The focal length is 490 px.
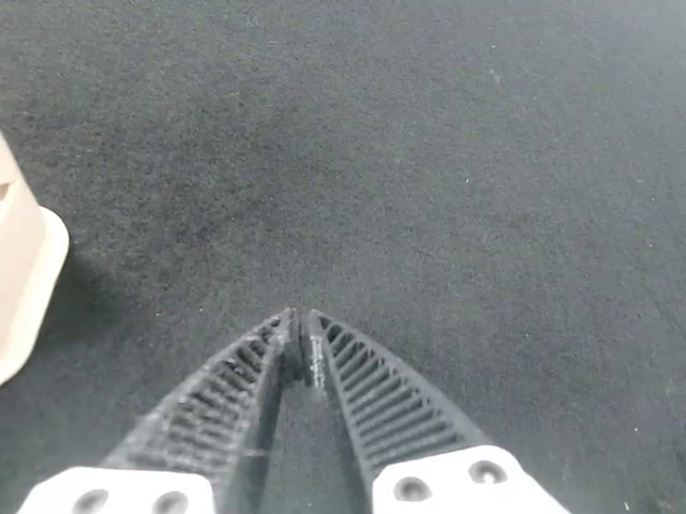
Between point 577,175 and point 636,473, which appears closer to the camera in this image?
point 636,473

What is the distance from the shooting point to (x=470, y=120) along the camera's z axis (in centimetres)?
24.2

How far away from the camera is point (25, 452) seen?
0.14 metres

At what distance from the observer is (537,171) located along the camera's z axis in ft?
0.78

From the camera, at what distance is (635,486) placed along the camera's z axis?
0.18 metres

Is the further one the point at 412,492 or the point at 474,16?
the point at 474,16

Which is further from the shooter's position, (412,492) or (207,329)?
(207,329)

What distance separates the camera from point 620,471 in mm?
179

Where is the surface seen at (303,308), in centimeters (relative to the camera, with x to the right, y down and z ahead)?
(-1.2, 2.2, 17.9)

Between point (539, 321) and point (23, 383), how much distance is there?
18.6 cm

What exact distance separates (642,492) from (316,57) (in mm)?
228

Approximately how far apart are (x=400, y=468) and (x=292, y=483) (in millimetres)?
84

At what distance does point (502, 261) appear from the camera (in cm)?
20.9

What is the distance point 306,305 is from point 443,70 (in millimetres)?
152

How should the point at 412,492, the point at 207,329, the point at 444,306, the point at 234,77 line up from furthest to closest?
the point at 234,77 → the point at 444,306 → the point at 207,329 → the point at 412,492

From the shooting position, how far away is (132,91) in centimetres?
20.5

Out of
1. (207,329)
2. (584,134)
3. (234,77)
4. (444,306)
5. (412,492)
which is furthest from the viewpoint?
(584,134)

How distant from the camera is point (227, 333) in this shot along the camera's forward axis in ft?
0.56

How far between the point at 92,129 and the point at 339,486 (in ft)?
0.53

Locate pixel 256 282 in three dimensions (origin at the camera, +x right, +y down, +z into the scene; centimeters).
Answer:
(-3.0, 1.2, 18.0)

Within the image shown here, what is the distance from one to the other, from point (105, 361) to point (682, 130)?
1.030 ft

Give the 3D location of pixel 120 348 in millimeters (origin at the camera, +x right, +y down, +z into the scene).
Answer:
(-70, 32, 159)

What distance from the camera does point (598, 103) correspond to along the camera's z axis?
10.66 inches
